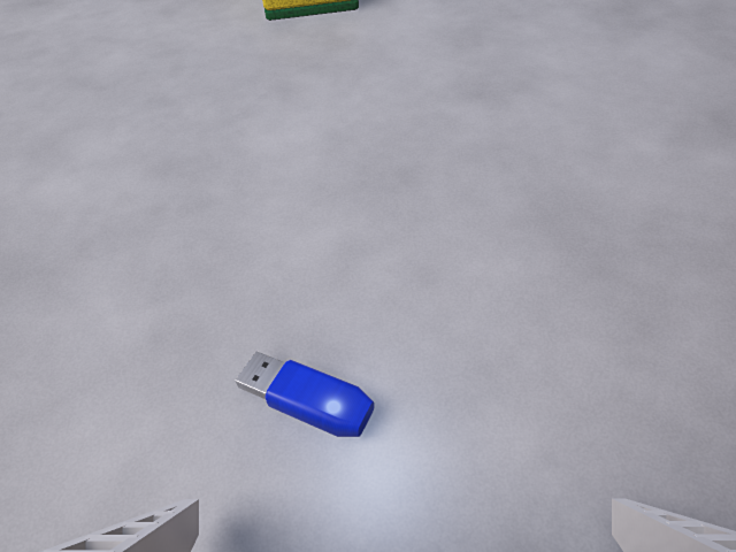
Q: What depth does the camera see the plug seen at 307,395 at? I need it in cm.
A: 16
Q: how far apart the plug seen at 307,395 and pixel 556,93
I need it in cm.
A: 20
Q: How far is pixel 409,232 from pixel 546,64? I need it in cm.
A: 15
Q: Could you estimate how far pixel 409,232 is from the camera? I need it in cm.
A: 22
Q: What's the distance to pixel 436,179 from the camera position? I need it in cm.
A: 24
